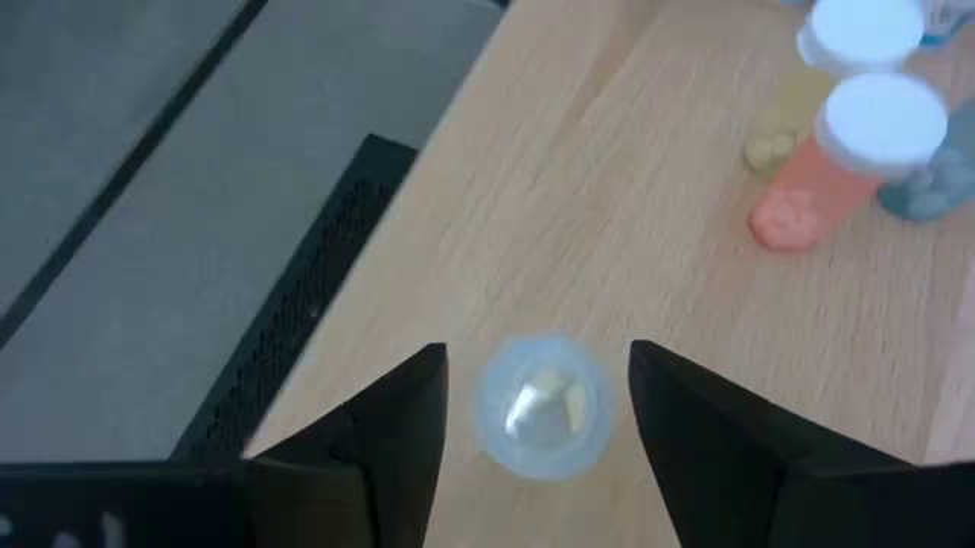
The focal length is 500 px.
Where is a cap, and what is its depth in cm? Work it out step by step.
Pixel: (881, 121)
Edge pixels: (881, 73), (881, 175)
Apparent span = 175 − 73 = 102 px
Real span ≈ 2.6 cm
Depth = focal length × real span / apparent span = 500 × 2.6 / 102 = 12.7 cm
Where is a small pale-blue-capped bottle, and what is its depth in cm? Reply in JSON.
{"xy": [919, 197], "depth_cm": 16.3}
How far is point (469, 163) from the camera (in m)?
0.20
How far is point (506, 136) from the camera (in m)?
0.20
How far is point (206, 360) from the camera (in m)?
1.17
